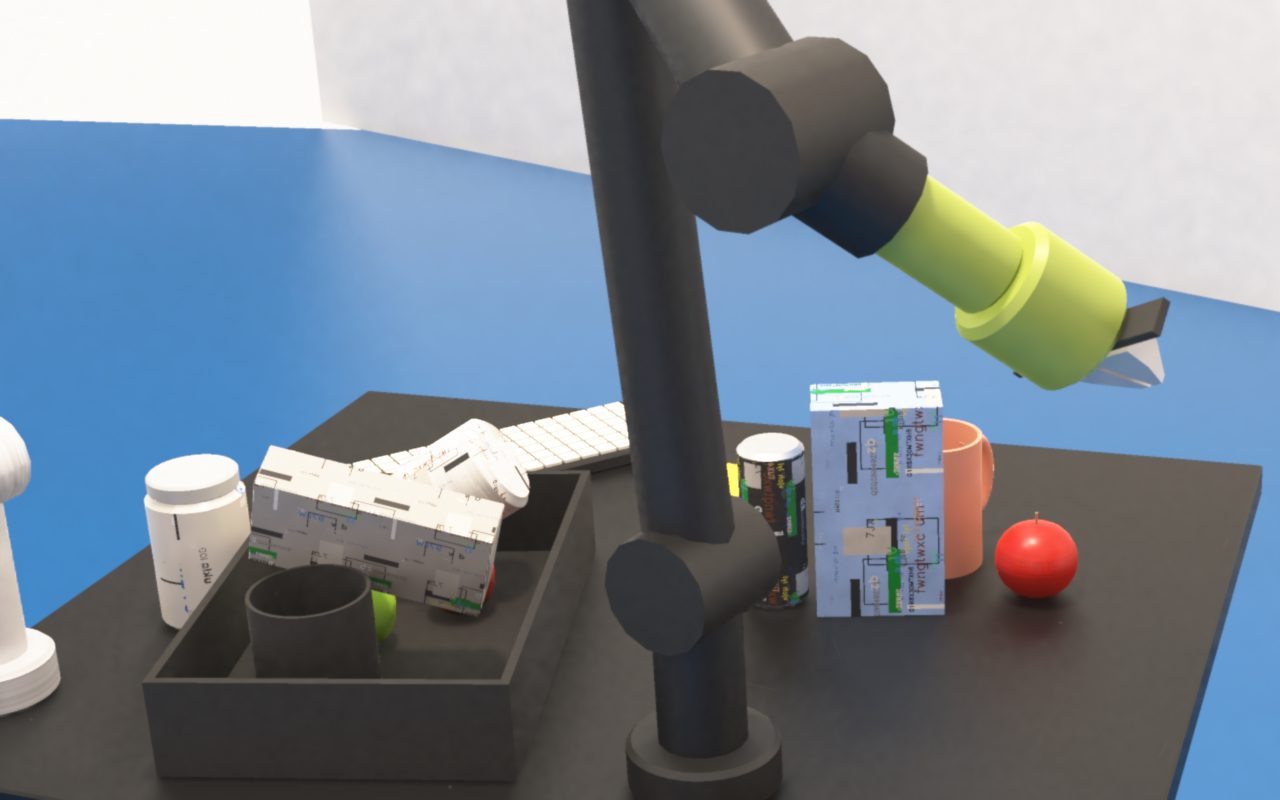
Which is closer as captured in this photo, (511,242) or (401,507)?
(401,507)

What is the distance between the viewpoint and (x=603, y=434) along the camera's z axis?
198.7cm

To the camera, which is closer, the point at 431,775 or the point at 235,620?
the point at 431,775

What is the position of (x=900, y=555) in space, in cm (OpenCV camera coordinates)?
(20.3, 12.1, 160.4)

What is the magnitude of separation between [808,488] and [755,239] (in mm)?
3302

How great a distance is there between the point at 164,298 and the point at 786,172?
418.3 centimetres

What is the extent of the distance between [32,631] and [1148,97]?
3362 millimetres

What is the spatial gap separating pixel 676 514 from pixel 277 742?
34.6 centimetres

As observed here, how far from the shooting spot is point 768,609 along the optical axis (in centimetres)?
164.7

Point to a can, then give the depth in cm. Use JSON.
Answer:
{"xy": [780, 505], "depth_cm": 161.1}

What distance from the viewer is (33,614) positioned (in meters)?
3.33

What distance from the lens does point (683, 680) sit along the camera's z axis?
134.7cm

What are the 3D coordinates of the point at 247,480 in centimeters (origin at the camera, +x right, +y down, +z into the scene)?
(-37.7, 7.7, 197.6)

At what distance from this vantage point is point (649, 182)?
1245 mm

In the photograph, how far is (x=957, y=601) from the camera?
1640 millimetres

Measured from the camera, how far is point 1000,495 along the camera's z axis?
183.4 cm

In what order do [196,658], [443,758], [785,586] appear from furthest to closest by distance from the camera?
[785,586] → [196,658] → [443,758]

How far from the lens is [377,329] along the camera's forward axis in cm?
463.5

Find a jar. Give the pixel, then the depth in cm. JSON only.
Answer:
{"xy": [193, 528], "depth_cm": 163.0}
